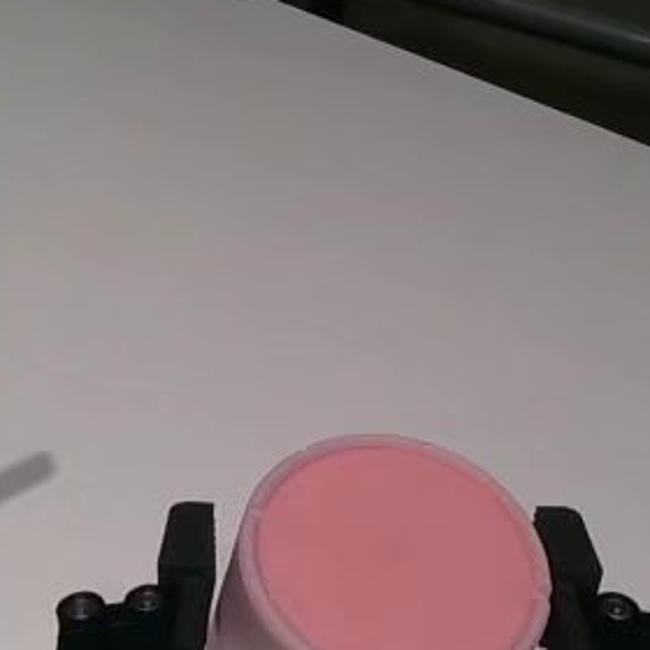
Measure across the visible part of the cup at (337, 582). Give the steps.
Physical span ≈ 5.5 cm
Opposite edges: (224, 590), (546, 570)
Apparent span = √((546 − 224)² + (590 − 570)²) = 323 px
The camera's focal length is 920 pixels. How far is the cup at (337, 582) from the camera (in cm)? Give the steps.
Distance from the camera = focal length × physical span ÷ apparent span = 920 × 5.5 ÷ 323 = 15.7 cm
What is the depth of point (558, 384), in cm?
28.3
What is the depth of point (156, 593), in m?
0.15
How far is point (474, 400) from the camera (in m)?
0.28
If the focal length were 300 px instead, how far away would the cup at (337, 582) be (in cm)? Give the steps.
Distance from the camera = focal length × physical span ÷ apparent span = 300 × 5.5 ÷ 323 = 5.1 cm
